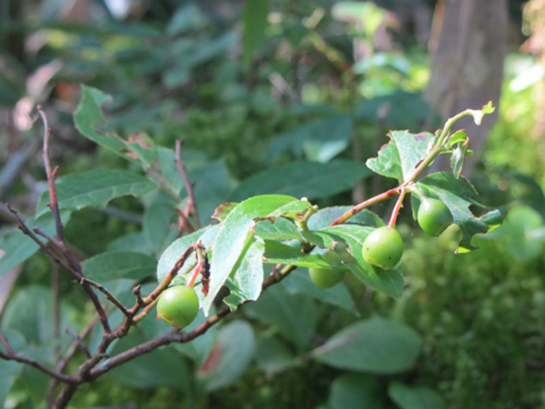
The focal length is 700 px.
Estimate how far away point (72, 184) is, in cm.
19.0
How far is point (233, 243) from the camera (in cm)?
13.3
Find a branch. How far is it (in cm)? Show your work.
Pixel: (187, 182)
Edge pixels: (176, 140), (199, 227)
Size in the image = sqrt((199 - 176)^2 + (227 - 140)^2) = 90 px
Actual size: about 2.6 cm
Depth = focal length * actual size / size in the image = 700 * 2.6 / 90 = 20.2 cm
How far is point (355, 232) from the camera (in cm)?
15.0
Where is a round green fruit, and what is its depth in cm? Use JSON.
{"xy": [178, 305], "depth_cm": 13.6}
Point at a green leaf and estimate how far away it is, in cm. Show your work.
Pixel: (303, 180)
Edge pixels: (231, 194), (369, 171)
Size in the image = sqrt((369 - 231)^2 + (194 - 171)^2) = 140 px
Actual size: about 4.5 cm
Depth = focal length * actual size / size in the image = 700 * 4.5 / 140 = 22.5 cm
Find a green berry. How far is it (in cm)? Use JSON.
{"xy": [383, 247], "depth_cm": 13.8}
